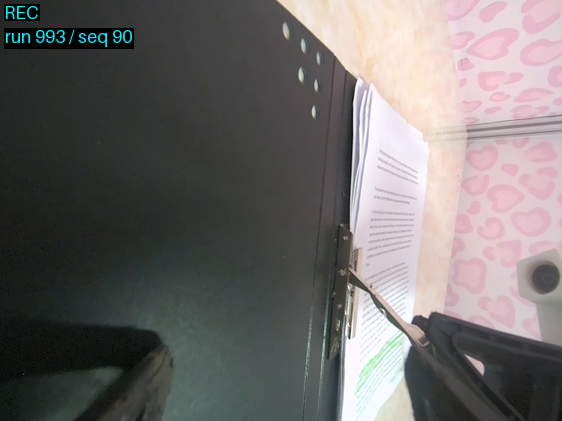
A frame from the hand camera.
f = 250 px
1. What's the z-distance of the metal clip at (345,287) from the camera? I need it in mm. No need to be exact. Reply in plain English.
Roughly 189mm.
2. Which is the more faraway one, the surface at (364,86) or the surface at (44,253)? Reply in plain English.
It's the surface at (364,86).
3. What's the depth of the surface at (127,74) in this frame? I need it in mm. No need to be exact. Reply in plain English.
The surface at (127,74) sits about 81mm away.
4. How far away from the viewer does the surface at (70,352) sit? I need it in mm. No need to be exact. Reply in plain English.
Somewhere near 75mm.
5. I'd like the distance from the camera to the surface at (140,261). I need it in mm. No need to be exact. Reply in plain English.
Its depth is about 88mm.
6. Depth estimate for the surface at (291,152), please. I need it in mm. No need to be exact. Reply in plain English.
Maybe 142mm.
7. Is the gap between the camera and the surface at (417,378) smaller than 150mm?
Yes
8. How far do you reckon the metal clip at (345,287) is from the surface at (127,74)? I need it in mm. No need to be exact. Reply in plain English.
The distance is about 173mm.
